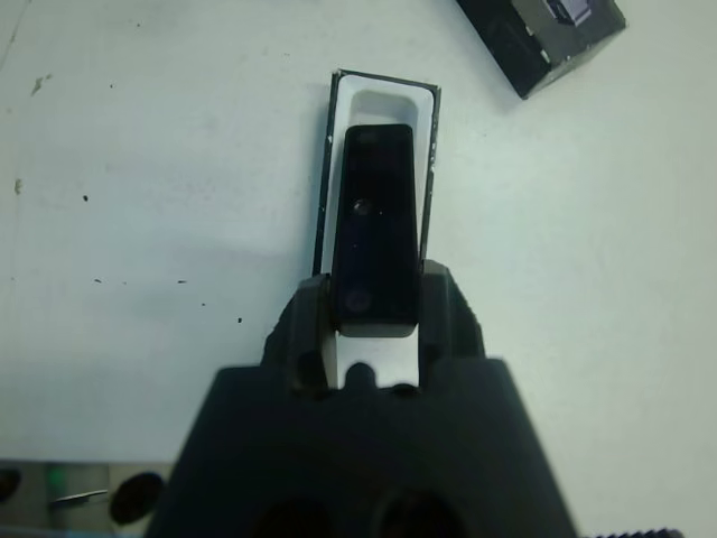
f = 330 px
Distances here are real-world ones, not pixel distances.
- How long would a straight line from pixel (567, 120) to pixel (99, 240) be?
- Approximately 24.5 centimetres
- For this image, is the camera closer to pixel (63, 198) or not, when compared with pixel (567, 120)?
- Yes
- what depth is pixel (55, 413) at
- Approximately 15.0 centimetres
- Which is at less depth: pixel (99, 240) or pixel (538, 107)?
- Pixel (99, 240)
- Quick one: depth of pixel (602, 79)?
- Approximately 18.4 centimetres
